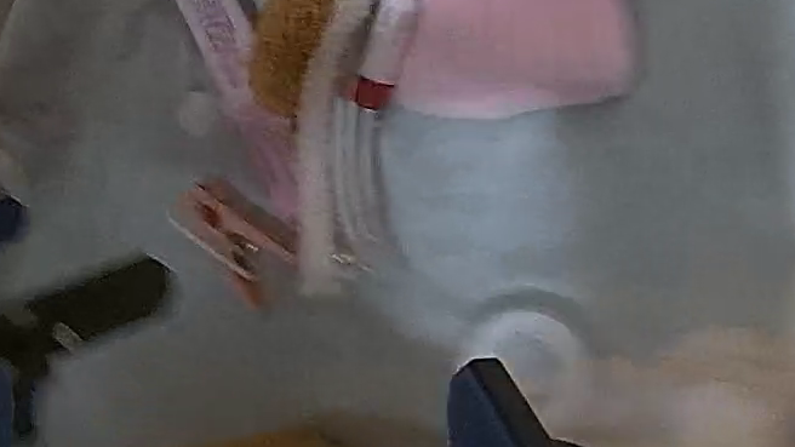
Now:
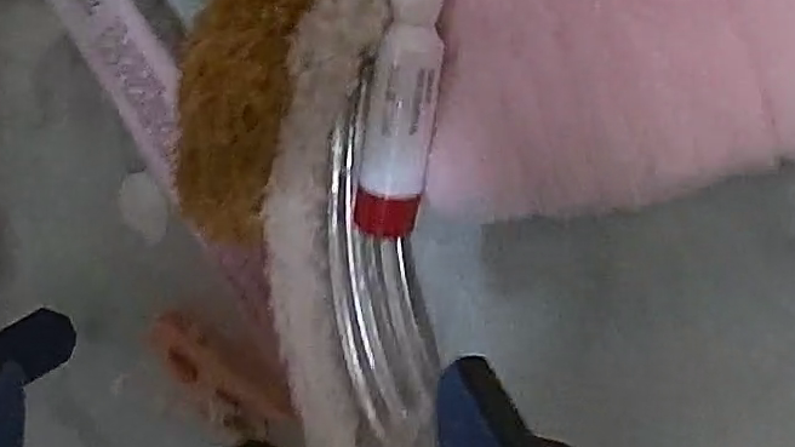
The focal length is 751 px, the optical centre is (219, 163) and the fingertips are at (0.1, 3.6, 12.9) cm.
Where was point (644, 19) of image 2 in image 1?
[528, 11]
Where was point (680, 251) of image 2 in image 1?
[540, 148]
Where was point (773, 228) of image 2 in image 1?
[600, 138]
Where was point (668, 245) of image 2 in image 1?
[532, 143]
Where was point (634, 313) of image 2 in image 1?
[508, 186]
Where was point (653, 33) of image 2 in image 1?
[533, 19]
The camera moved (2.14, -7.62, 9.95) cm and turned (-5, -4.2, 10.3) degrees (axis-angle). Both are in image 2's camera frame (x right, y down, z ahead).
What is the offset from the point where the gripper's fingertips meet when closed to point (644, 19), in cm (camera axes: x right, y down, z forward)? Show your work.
Match in image 1: (528, 11)
Lens distortion: too large to triangulate
Estimated depth ≈ 11.0 cm
Right of the camera ≈ 7.1 cm
Down from the camera ≈ -2.4 cm
From the fingertips = (right, down, depth) − fingertips = (7.1, -2.4, 11.0) − (0.1, 3.6, 12.9) = (7.0, -6.0, -1.9) cm
Between the fingers? no
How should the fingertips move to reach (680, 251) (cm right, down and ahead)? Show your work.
Match in image 1: (540, 148)
Lens distortion: too large to triangulate
Estimated depth ≈ 16.3 cm
Right of the camera ≈ 11.7 cm
Down from the camera ≈ 2.2 cm
From the fingertips = (right, down, depth) − fingertips = (11.7, 2.2, 16.3) − (0.1, 3.6, 12.9) = (11.6, -1.4, 3.4) cm
Between the fingers? no
